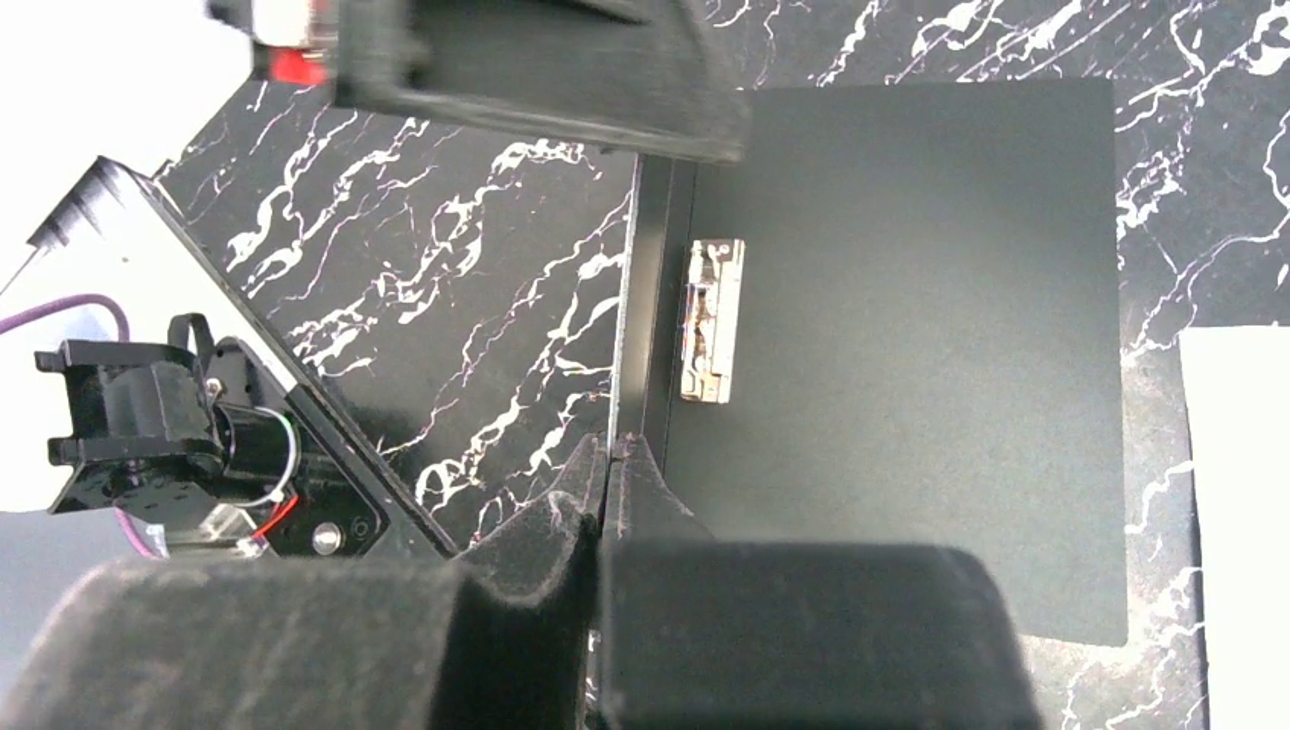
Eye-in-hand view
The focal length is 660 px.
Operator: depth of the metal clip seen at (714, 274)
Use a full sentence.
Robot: Seen from the camera, the metal clip seen at (714, 274) lies at a depth of 39.7 cm.
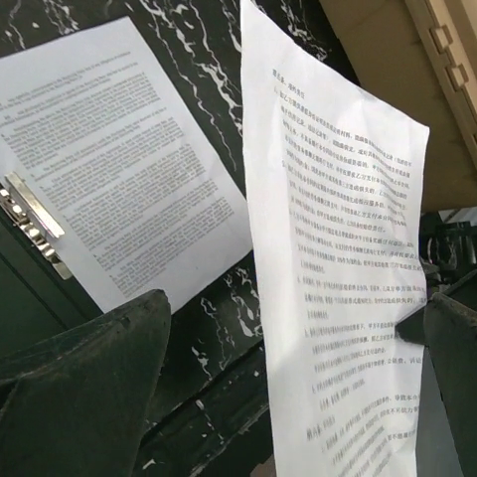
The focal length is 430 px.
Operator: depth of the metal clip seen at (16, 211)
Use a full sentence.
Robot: Seen from the camera, the metal clip seen at (16, 211) lies at a depth of 39.5 cm.
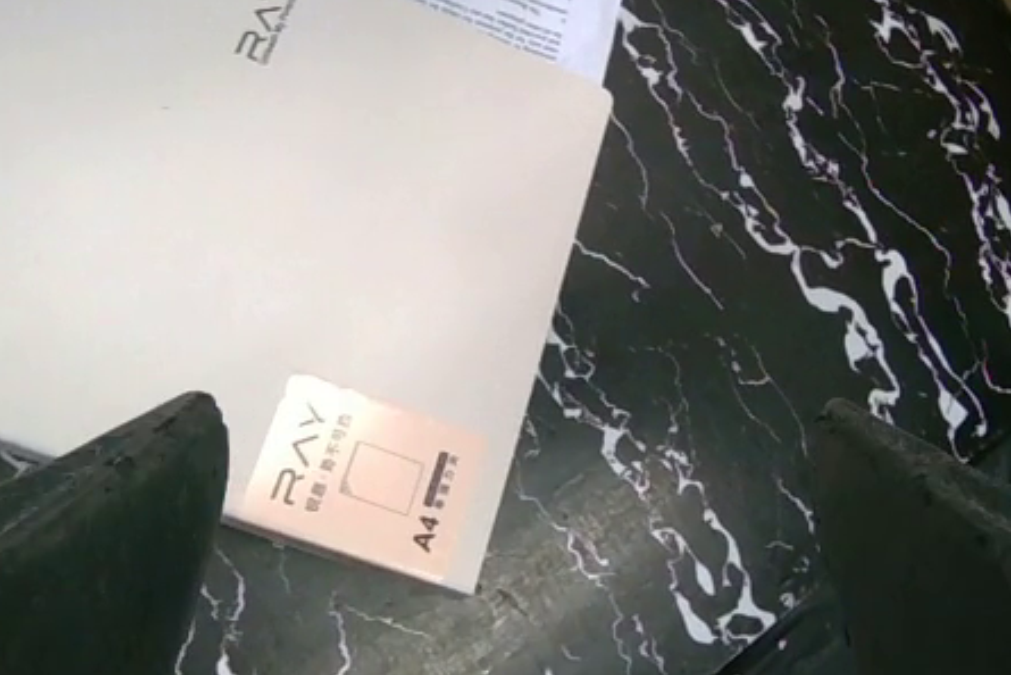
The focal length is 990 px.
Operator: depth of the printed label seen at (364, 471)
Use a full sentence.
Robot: Seen from the camera, the printed label seen at (364, 471) lies at a depth of 37.1 cm.
